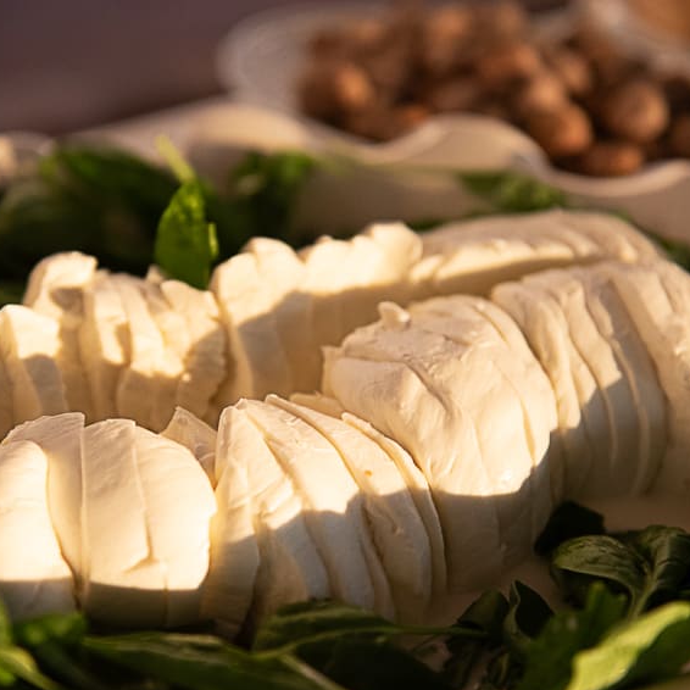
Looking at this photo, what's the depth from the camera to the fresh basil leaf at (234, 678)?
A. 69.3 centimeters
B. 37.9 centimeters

B

